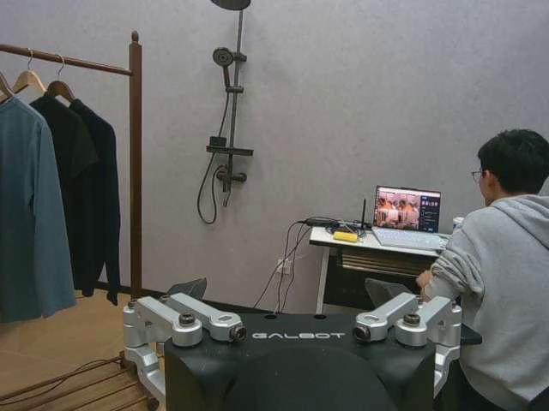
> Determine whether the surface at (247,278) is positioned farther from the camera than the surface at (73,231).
Yep
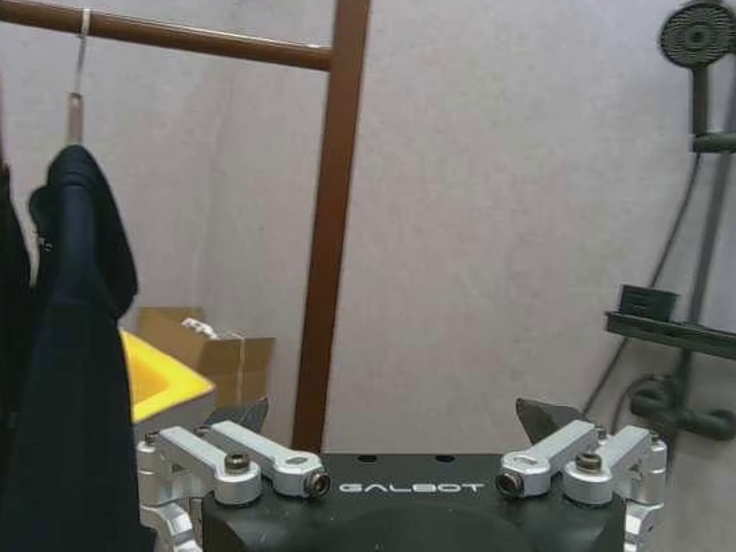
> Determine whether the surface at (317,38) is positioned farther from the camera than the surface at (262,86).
Nope
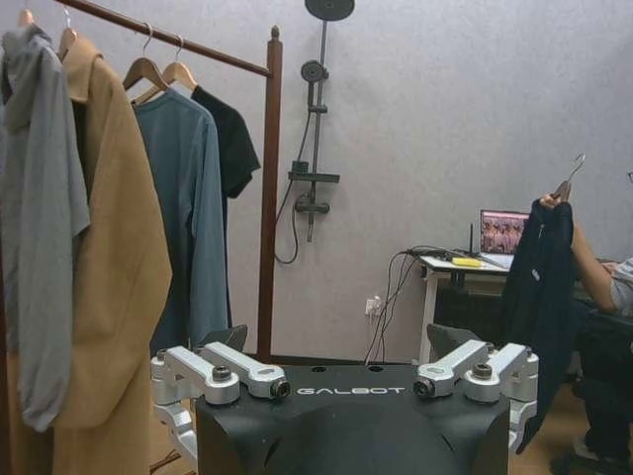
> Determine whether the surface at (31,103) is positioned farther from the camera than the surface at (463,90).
Nope
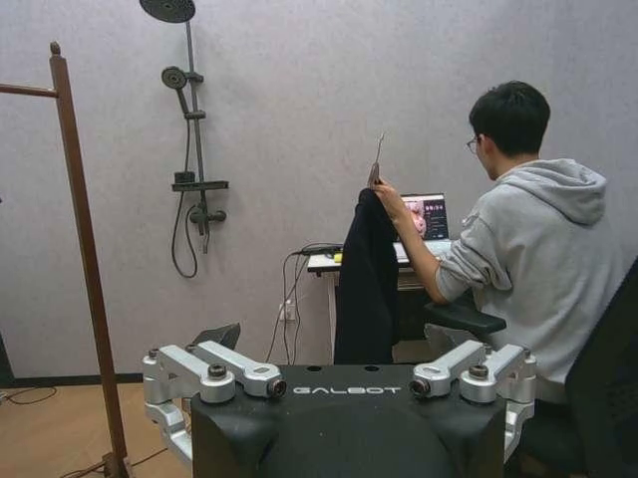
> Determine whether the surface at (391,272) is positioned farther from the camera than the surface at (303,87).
Nope
